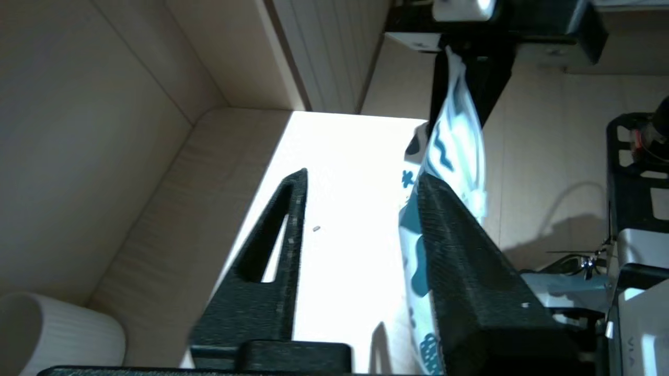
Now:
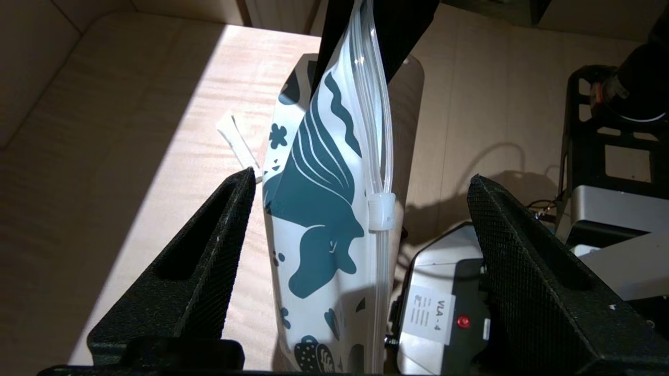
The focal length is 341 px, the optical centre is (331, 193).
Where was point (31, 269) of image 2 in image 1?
[158, 294]
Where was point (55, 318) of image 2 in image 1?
[173, 329]
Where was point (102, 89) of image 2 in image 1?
[206, 163]
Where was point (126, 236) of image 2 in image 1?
[221, 271]
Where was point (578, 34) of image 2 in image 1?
[641, 74]
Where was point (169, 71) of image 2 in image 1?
[252, 148]
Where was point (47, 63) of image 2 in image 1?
[172, 148]
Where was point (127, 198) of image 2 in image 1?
[222, 242]
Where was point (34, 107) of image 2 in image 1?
[162, 179]
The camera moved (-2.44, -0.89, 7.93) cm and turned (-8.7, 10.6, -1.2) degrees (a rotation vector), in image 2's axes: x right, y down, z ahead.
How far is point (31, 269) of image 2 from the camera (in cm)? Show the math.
In image 1: (158, 294)
Lens distortion: small
Without the rotation = (158, 294) rotated by (8.7, -10.6, 1.2) degrees = (76, 244)
Shift in x = 76 - 31 = 45 px
Pixels from centre = 76 - 331 = -255 px
Depth = (focal length · move right - pixels from centre · move ahead) / shift = (341 · (-2.44) - (-255) · 7.93) / 45 = (-832.04 - (-2022.15)) / 45 = 1190.11 / 45 = 26.4 cm
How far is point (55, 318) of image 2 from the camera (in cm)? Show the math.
In image 1: (173, 329)
Lens distortion: small
Without the rotation = (173, 329) rotated by (8.7, -10.6, 1.2) degrees = (96, 279)
Shift in x = 96 - 55 = 41 px
Pixels from centre = 96 - 331 = -235 px
Depth = (focal length · move right - pixels from centre · move ahead) / shift = (341 · (-2.44) - (-235) · 7.93) / 41 = (-832.04 - (-1863.55)) / 41 = 1031.51 / 41 = 25.2 cm
